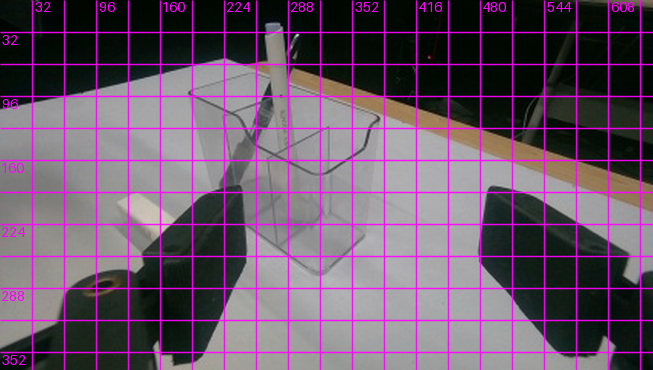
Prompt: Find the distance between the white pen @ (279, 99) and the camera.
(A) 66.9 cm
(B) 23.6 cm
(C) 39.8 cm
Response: B

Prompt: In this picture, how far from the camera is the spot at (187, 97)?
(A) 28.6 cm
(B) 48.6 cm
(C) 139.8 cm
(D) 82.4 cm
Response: B

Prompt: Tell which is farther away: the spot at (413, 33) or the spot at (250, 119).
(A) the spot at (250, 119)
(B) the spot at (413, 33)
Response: B

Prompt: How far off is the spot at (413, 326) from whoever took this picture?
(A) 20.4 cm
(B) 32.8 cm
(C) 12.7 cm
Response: A

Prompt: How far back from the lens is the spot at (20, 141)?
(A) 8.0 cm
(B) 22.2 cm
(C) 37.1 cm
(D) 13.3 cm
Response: C

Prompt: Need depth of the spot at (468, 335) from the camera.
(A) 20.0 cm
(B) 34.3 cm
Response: A

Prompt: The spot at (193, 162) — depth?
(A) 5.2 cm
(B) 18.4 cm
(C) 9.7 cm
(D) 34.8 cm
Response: D

